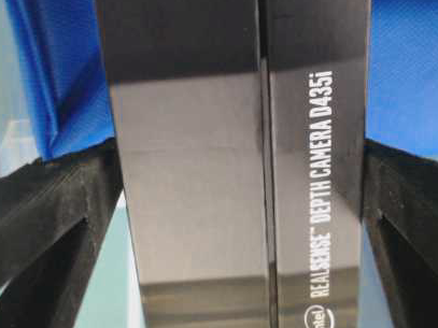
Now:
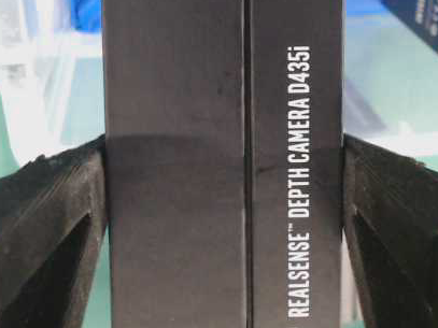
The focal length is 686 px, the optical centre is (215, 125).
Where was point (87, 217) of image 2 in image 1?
on the gripper
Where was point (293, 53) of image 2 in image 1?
moved
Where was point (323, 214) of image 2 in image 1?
moved
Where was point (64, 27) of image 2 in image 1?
hidden
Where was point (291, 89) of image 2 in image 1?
moved
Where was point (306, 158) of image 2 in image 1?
moved
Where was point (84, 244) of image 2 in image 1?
on the gripper
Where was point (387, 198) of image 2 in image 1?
on the gripper
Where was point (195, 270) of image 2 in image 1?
out of view
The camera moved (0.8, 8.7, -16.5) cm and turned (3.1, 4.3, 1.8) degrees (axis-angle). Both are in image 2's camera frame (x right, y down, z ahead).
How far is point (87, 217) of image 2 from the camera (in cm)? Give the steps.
Match in image 1: it moves with the camera, so can't triangulate
Depth ~ 14.7 cm
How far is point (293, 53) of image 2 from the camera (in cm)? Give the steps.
Match in image 1: it moved, so can't triangulate
Depth ~ 15.2 cm
